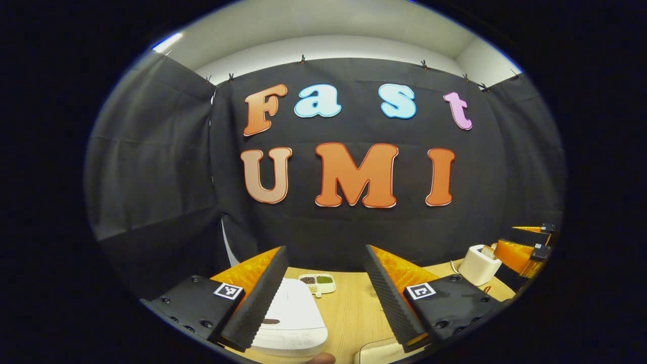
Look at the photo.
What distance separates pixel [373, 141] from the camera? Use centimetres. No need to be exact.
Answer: About 64 centimetres.
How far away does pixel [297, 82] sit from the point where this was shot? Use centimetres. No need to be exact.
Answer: About 72 centimetres.
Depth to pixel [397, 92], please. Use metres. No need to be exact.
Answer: About 0.60 metres.
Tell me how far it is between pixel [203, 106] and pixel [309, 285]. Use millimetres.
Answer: About 1320 millimetres.
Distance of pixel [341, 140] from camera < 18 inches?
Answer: No.
